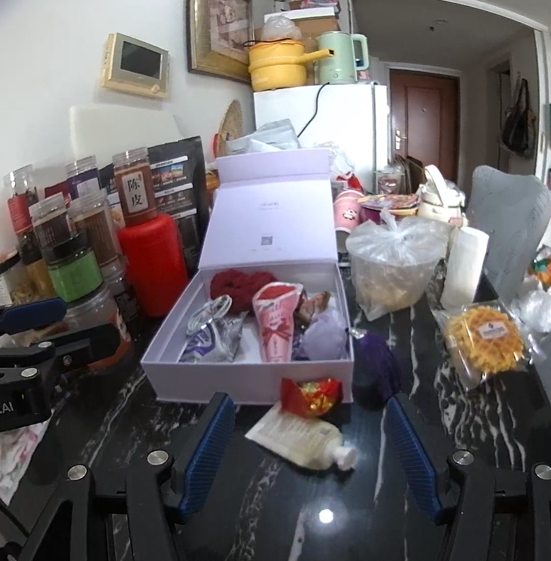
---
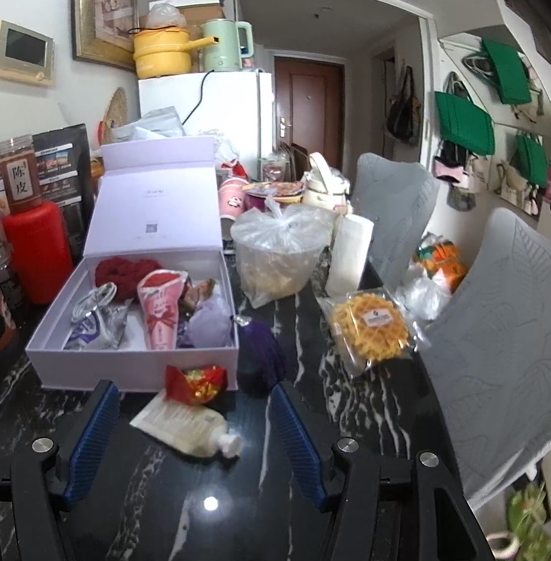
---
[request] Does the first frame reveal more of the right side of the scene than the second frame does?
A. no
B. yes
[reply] A. no
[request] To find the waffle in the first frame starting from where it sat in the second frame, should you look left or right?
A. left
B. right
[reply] B. right
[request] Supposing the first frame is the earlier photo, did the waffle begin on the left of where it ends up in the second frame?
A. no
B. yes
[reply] A. no
